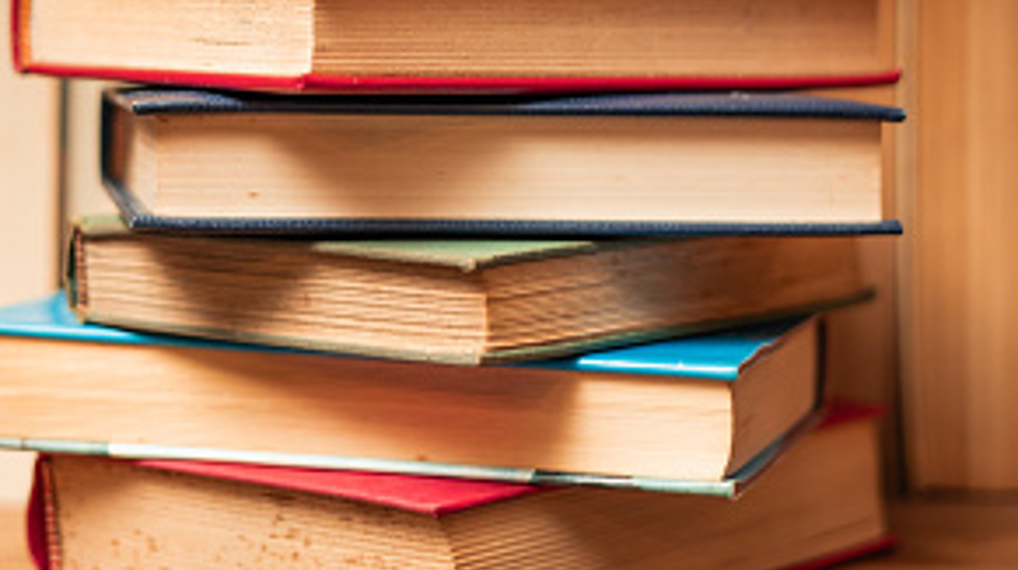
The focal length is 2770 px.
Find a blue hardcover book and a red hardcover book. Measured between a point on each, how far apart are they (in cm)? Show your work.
Blue hardcover book: at (390, 400), depth ≈ 65.7 cm
Red hardcover book: at (449, 22), depth ≈ 65.3 cm
Offset across the image ≈ 9.1 cm
Depth offset = 65.7 − 65.3 = 0.4 cm
Straight-line distance = √(offset across the image² + depth offset²) = √(9.1² + 0.4²) = 9.1 cm
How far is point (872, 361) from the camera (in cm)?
79.9
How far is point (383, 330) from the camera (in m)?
0.642
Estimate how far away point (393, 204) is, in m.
0.658
